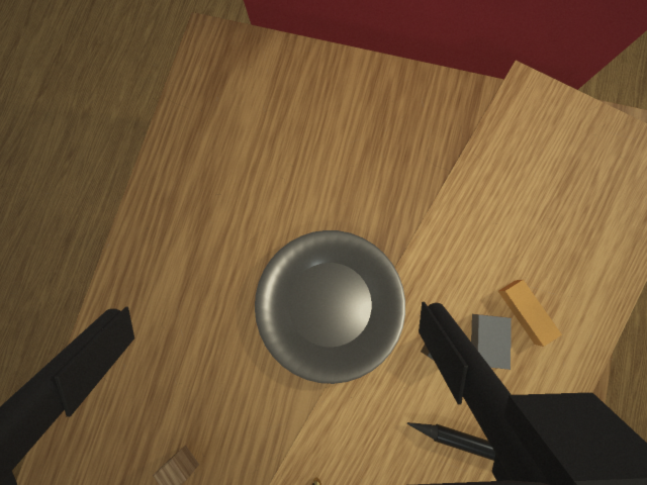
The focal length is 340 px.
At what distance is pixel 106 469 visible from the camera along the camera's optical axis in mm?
388

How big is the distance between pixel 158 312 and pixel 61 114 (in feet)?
4.308

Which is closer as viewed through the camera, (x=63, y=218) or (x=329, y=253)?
(x=329, y=253)

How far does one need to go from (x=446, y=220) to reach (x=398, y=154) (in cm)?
10.4

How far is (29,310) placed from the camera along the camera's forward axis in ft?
3.841

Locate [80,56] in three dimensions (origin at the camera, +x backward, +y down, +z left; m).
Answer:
(-1.321, -0.732, 0.954)

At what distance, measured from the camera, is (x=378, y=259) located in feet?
1.304

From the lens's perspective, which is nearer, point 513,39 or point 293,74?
point 293,74

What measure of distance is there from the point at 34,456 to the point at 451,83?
27.01 inches

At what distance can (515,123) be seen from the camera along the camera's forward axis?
431mm

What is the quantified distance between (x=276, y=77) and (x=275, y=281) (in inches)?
10.88

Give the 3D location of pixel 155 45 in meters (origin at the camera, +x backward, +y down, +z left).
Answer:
(-1.314, -0.767, 0.657)

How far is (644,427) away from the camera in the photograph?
40.59 inches

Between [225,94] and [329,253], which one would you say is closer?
[329,253]

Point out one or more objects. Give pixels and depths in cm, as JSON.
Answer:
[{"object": "plate", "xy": [330, 306], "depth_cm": 40.1}, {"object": "block", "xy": [492, 340], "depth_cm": 37.2}, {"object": "marker", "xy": [456, 440], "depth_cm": 36.0}]

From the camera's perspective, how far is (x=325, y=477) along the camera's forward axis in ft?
1.232

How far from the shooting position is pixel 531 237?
1.336ft

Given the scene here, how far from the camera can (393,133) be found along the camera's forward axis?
437 millimetres
